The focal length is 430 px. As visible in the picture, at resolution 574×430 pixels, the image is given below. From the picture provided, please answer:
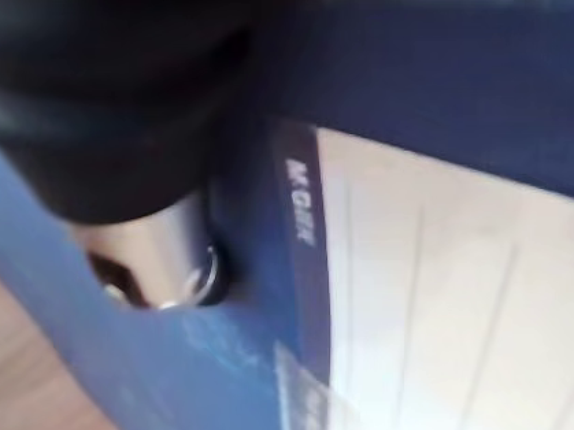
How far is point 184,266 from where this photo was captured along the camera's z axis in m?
0.089

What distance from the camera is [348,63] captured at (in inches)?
2.47

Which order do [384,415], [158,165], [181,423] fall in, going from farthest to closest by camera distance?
[181,423] → [384,415] → [158,165]

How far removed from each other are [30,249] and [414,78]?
227mm

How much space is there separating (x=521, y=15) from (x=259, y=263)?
0.231ft

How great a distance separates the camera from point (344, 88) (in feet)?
0.214

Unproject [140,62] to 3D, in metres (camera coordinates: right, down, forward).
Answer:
(-0.019, -0.020, 0.055)

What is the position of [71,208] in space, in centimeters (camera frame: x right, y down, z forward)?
(-3.5, -0.1, 7.1)

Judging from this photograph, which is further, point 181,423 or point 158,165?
point 181,423

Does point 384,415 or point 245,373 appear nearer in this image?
point 384,415

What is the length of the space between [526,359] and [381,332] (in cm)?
2.6

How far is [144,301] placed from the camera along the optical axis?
0.092 metres

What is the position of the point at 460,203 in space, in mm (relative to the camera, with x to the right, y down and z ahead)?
(25, -2, 63)

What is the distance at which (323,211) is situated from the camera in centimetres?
8.1

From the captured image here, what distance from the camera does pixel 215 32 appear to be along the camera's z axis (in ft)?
0.189

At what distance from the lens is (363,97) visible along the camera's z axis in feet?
0.210

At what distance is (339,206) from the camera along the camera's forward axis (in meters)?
0.077

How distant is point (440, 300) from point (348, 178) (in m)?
0.026

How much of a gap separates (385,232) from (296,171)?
20 mm

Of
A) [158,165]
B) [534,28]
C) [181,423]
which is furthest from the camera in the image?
[181,423]

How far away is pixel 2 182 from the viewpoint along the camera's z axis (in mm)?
197

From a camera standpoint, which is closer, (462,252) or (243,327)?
(462,252)
